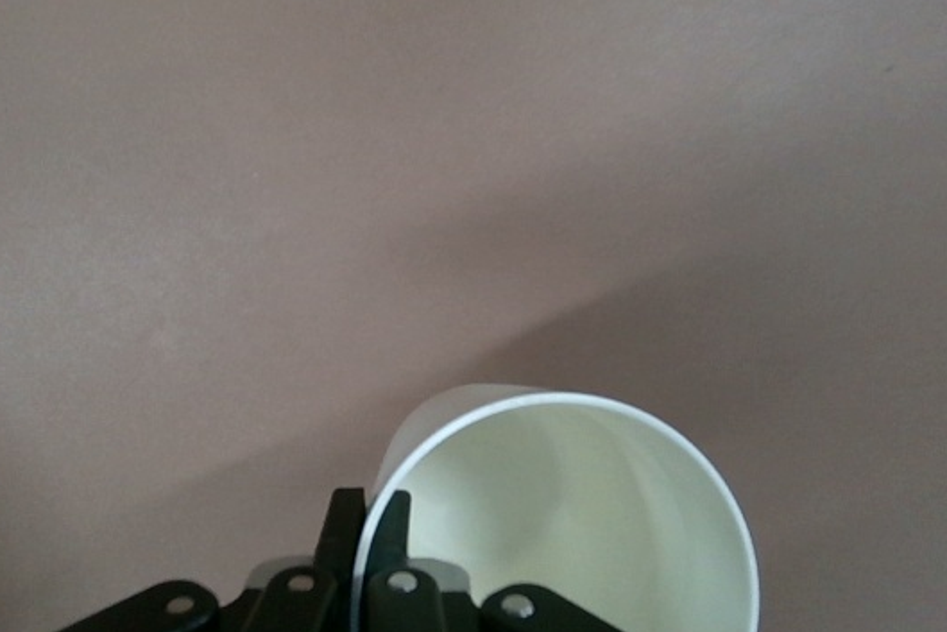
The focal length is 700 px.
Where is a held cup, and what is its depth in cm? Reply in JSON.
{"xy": [586, 516], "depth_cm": 19.7}
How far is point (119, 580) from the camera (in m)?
0.30
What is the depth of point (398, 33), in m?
0.30
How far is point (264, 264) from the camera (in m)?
0.30
